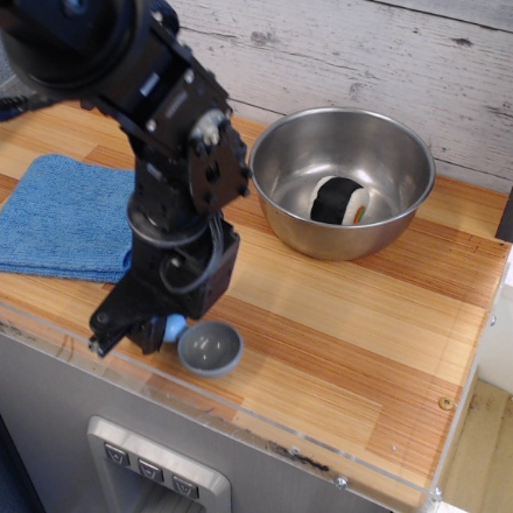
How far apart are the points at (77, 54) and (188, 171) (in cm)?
9.6
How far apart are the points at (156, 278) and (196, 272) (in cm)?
3.5
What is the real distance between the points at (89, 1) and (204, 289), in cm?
17.3
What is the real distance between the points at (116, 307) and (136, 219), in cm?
5.0
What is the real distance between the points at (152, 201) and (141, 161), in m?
0.021
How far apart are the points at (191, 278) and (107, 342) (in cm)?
6.1
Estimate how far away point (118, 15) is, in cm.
19.9
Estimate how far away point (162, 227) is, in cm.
32.9
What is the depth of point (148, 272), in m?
0.360
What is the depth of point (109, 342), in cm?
36.1
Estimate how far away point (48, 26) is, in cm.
18.3
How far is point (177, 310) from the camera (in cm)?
35.9
